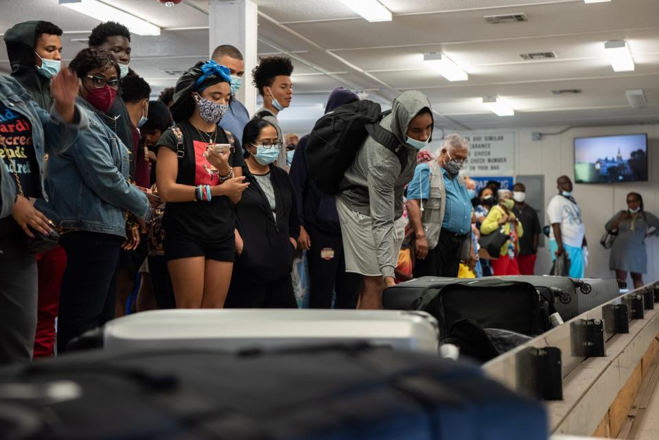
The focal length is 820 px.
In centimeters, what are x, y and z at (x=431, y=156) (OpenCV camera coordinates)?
(75, -47, 604)

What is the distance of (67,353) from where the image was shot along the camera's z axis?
0.98 m

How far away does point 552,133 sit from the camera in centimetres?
1529

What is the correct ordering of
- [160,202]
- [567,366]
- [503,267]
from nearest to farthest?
[567,366], [160,202], [503,267]

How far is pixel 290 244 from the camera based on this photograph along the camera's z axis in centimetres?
416

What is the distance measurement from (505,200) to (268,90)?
680cm

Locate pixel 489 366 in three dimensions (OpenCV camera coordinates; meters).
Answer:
(0.29, 0.27, 1.51)

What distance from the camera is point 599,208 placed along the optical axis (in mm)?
15055

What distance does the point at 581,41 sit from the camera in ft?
27.3

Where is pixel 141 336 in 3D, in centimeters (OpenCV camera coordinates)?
(-25, 15, 110)

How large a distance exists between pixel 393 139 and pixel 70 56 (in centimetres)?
664

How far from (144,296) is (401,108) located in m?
1.74

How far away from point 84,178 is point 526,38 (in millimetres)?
5982

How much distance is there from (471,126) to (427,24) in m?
7.69

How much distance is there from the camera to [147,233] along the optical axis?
160 inches

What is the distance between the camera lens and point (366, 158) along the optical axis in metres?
3.90

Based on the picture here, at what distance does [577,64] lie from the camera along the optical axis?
9.51 m

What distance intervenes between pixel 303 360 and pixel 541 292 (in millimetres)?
2591

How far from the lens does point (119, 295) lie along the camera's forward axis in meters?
4.47

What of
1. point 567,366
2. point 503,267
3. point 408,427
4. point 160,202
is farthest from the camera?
point 503,267

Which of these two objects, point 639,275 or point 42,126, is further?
point 639,275

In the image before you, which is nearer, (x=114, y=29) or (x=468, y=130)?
(x=114, y=29)

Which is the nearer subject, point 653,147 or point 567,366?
point 567,366
